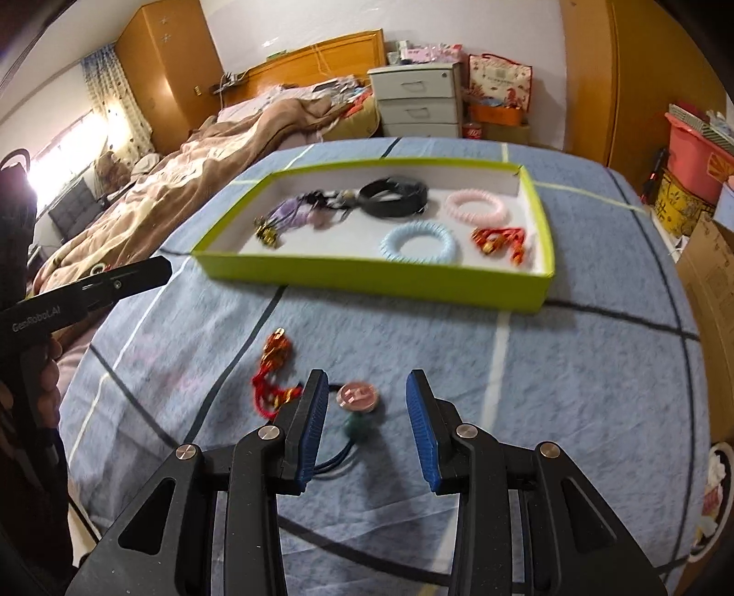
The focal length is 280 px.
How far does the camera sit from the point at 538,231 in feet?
0.524

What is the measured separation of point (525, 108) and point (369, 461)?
1676 millimetres

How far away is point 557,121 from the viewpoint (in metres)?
1.081

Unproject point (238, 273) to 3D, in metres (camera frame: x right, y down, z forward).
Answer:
(-0.102, -0.028, 0.211)

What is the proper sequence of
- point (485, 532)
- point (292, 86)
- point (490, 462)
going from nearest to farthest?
point (485, 532) → point (490, 462) → point (292, 86)

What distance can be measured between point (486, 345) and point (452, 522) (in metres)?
0.095

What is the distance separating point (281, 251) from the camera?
9.25 inches

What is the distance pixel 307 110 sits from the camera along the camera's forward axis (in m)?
1.049

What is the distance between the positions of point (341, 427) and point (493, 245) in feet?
0.504

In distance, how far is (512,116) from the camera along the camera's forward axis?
1.070 metres

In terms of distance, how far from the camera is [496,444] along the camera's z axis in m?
0.069

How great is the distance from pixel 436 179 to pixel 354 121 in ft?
3.480

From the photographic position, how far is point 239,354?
175 millimetres

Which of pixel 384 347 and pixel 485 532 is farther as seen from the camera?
pixel 384 347

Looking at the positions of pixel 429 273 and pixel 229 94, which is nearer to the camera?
pixel 429 273

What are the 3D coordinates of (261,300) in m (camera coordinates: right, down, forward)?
(-0.079, -0.006, 0.206)

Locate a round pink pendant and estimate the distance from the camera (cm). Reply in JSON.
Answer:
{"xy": [358, 397], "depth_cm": 13.4}

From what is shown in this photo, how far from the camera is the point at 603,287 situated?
14.6cm
